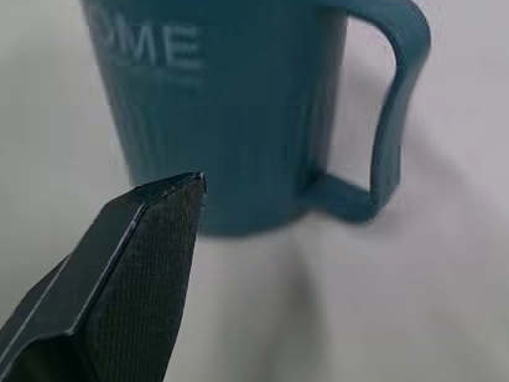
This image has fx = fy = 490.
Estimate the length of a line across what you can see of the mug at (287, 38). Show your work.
Physical size ~ 8.5 cm
Endpoints: (106, 90), (414, 2)
Size in pixels = sqrt((414 - 106)**2 + (90 - 2)**2) = 320 px
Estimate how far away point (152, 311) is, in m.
0.07
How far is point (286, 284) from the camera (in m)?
0.14
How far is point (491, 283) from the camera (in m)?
0.15
